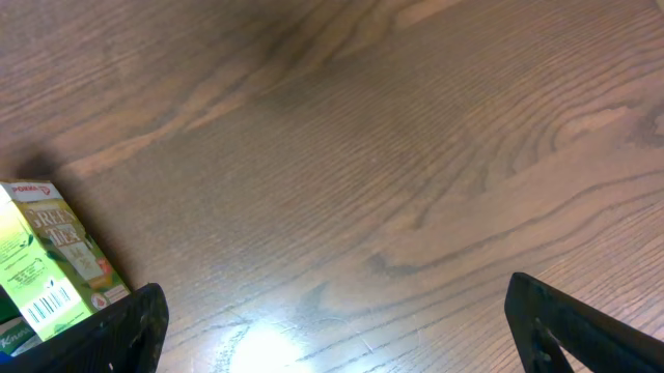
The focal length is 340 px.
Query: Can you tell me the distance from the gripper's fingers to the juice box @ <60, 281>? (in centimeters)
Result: 23.8 centimeters
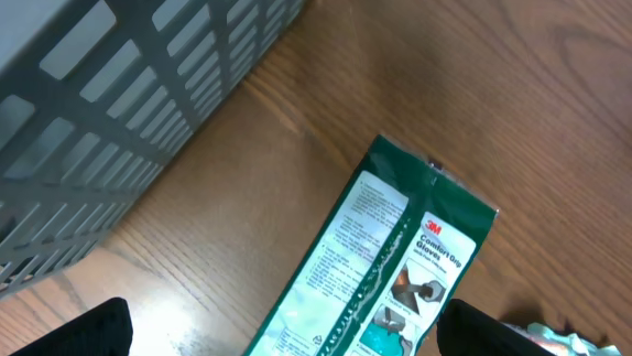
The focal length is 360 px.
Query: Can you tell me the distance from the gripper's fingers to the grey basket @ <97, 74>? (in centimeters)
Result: 9.8 centimeters
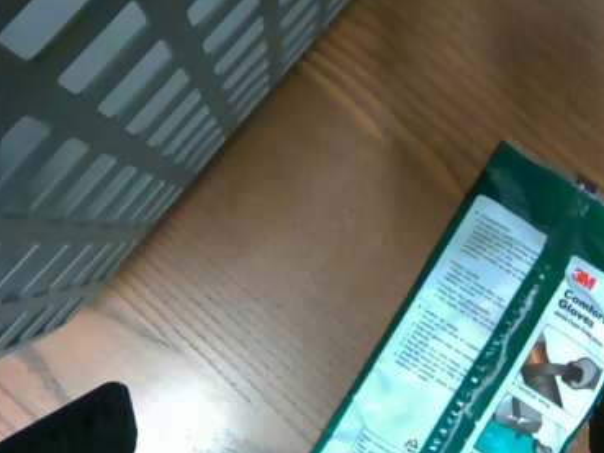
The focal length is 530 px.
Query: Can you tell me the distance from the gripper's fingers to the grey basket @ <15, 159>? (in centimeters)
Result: 10.1 centimeters
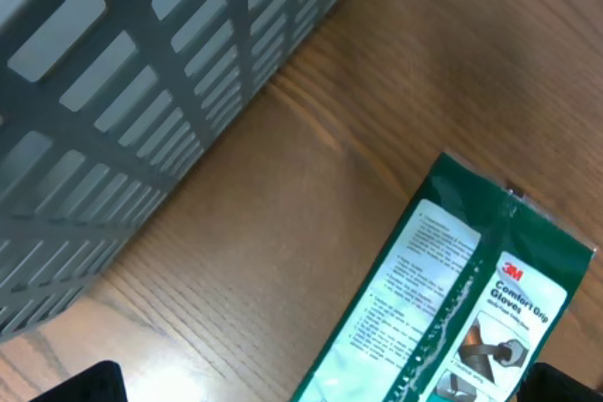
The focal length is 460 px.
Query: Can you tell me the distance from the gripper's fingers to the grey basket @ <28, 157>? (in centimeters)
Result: 10.0 centimeters
